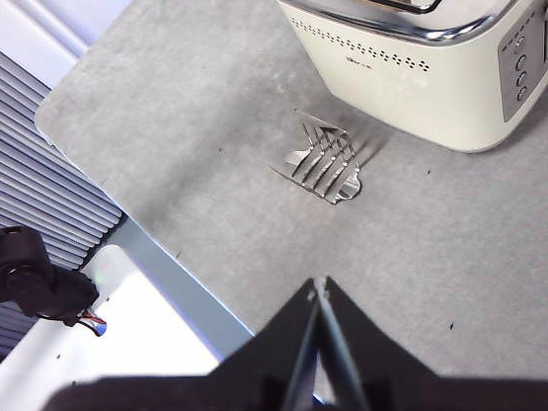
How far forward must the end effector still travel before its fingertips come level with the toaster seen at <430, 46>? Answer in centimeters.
I'd say 25.3 cm.
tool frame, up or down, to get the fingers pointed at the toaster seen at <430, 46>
It's up.
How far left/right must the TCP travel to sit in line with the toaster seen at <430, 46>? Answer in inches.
It's 3.3 in to the right.
